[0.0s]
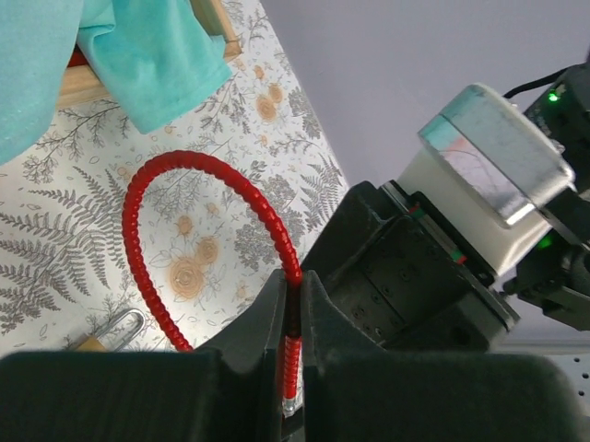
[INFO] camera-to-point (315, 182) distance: 63.5 centimeters
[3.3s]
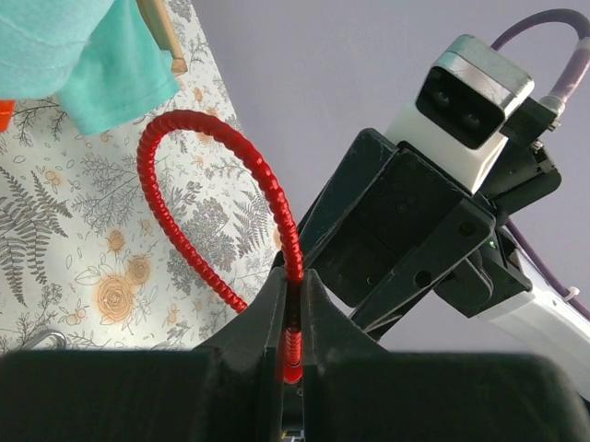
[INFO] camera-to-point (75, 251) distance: 35.1 centimeters
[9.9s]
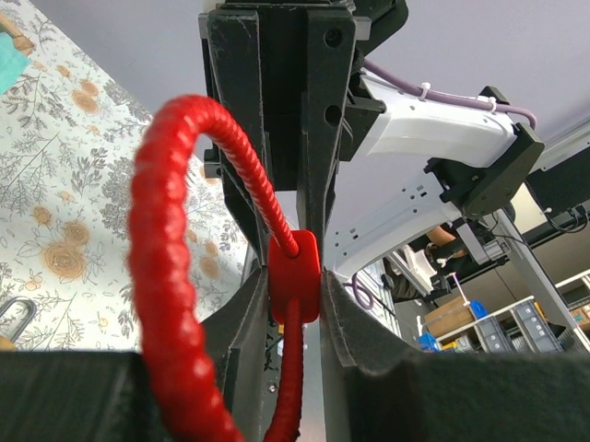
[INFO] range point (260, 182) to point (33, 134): 49.2 centimeters
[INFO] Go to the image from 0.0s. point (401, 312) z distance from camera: 18.6 centimeters
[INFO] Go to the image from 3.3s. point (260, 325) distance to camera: 9.0 centimeters
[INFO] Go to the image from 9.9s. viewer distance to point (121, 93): 67.1 centimeters
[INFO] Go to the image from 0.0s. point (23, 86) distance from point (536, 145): 13.2 centimeters
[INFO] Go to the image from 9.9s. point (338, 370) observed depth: 6.7 centimeters
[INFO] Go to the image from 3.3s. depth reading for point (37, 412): 3.0 centimeters
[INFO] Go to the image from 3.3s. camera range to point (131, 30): 35.8 centimeters
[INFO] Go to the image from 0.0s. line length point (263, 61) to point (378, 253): 48.7 centimeters
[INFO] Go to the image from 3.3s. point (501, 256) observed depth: 30.6 centimeters
